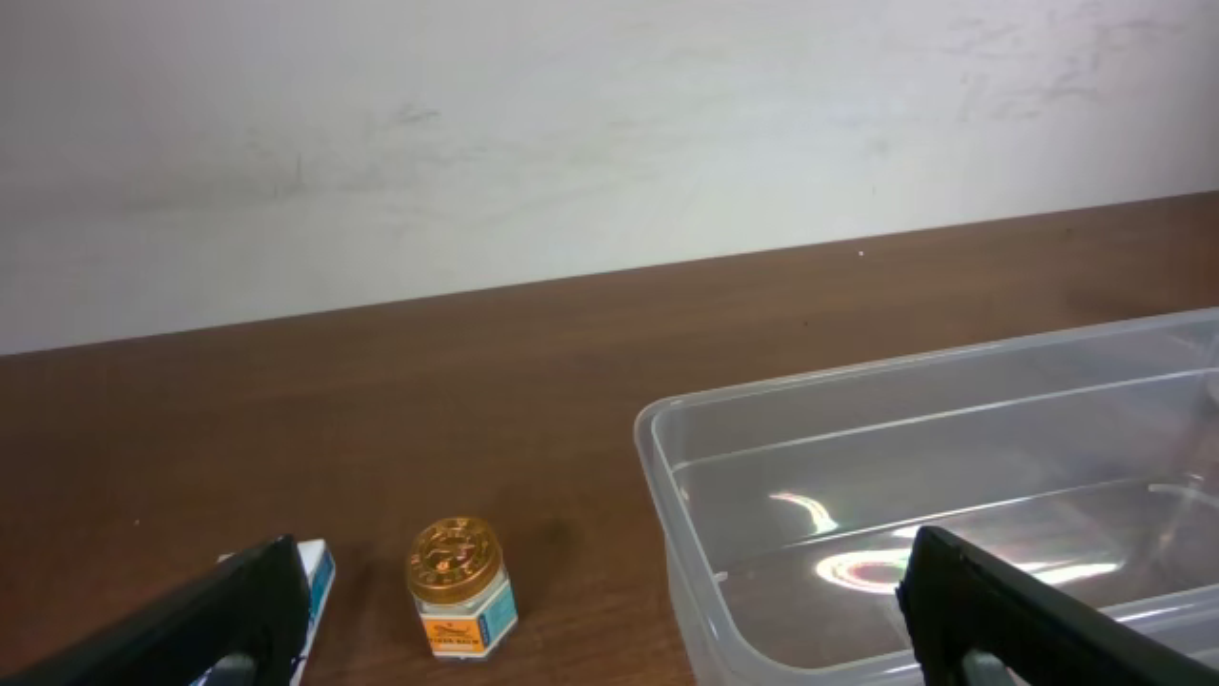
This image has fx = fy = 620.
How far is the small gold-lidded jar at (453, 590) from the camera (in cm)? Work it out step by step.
Physical size ≈ 3.8 cm
Edges: (415, 600), (508, 577)
Size in the image = √((508 − 415)² + (600 − 577)²) = 96 px
Depth = focal length × physical size ÷ size in the image = 620 × 3.8 ÷ 96 = 24.5 cm
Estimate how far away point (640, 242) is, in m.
0.628
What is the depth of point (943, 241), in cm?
65.3
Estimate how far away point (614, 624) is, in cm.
28.0
